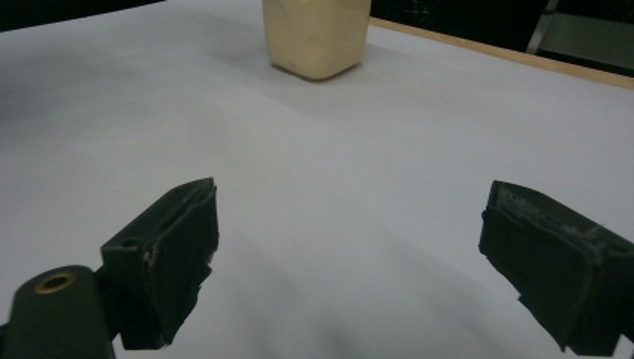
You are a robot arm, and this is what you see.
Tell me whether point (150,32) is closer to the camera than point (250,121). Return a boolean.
false
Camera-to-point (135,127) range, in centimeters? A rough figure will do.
around 26 cm
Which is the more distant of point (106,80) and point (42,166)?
point (106,80)
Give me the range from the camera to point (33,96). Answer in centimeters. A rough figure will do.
around 29 cm
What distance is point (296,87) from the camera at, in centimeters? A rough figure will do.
around 31 cm
